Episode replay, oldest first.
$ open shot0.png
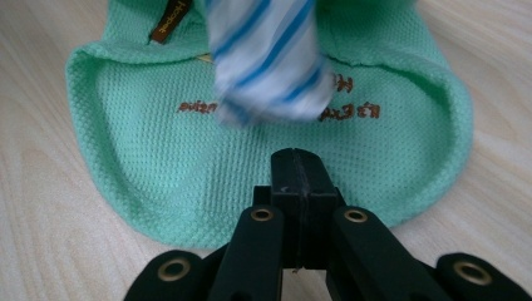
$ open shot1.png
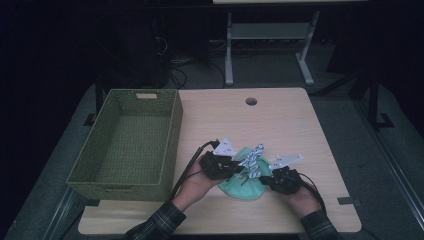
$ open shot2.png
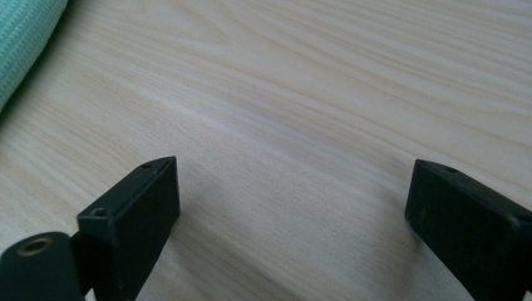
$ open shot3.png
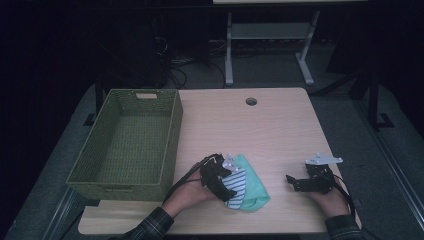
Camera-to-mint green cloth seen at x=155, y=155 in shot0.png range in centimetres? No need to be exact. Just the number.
13
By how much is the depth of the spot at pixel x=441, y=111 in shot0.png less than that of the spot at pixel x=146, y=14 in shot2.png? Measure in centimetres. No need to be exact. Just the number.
4
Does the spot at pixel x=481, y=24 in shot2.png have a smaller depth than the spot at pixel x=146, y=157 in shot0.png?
no
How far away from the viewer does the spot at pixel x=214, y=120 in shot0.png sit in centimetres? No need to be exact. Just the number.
13
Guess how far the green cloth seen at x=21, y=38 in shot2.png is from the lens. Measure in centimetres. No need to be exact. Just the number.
12
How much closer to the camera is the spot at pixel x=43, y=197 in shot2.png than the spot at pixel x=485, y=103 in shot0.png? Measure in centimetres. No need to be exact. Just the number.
2
